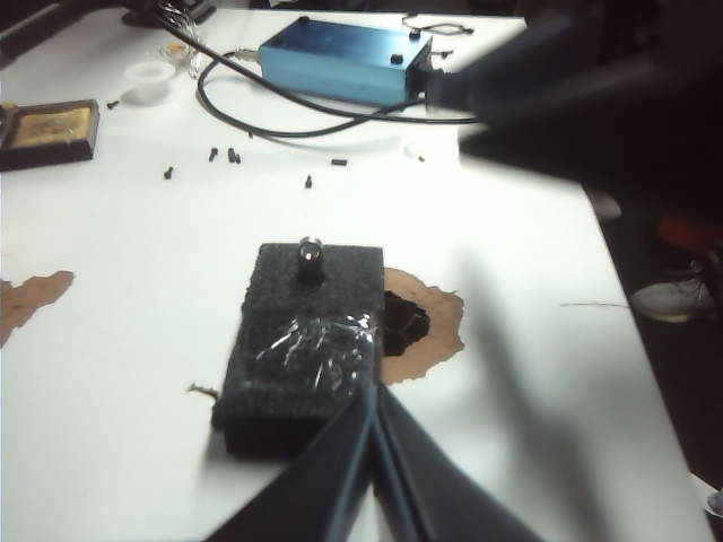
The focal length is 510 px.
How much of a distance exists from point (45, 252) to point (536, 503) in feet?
1.004

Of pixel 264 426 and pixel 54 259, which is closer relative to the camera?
pixel 264 426

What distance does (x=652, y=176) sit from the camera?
0.128 metres

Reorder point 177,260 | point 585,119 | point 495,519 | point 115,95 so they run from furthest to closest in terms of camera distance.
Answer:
point 115,95 → point 177,260 → point 585,119 → point 495,519

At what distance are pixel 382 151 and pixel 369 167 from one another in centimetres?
2.4

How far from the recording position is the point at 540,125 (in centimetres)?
12.5

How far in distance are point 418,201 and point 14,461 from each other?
0.266 m

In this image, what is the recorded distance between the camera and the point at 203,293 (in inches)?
11.49

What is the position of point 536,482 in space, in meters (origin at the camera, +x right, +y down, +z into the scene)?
(0.070, 0.090, 0.219)

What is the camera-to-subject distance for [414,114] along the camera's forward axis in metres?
0.435

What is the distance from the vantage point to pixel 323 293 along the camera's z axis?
0.837ft

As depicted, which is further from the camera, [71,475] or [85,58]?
[85,58]

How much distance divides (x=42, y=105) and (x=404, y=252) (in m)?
0.324

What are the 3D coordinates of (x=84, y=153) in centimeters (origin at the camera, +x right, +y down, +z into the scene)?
(-21.1, -8.8, 37.8)

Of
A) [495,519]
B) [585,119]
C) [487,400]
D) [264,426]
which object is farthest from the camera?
[487,400]

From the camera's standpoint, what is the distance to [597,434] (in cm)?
23.6

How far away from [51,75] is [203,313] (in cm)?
36.3

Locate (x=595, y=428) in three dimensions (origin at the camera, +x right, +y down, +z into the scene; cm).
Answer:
(10.4, 7.2, 23.8)

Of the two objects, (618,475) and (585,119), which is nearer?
(585,119)

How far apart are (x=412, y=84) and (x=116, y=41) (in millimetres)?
326

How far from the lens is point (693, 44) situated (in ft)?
0.419

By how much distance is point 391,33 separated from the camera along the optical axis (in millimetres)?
475

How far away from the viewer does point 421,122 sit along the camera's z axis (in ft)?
1.387
